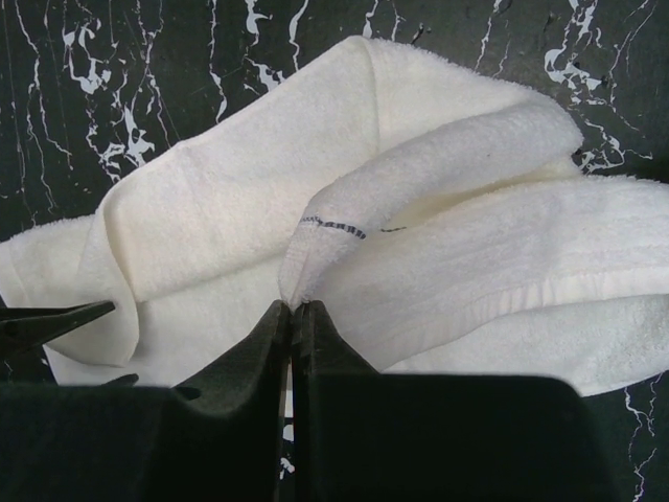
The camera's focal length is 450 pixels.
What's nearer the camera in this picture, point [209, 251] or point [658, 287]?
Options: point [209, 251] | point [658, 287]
point [658, 287]
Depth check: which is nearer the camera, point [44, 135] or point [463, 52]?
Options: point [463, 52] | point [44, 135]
point [463, 52]
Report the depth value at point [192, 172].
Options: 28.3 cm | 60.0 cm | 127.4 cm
28.3 cm
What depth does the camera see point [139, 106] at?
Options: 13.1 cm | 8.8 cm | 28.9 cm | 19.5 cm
28.9 cm
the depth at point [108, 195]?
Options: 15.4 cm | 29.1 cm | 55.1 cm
29.1 cm
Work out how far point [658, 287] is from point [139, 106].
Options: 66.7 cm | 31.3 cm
31.3 cm
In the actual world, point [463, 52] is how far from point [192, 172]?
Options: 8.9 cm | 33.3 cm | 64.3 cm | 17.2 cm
17.2 cm
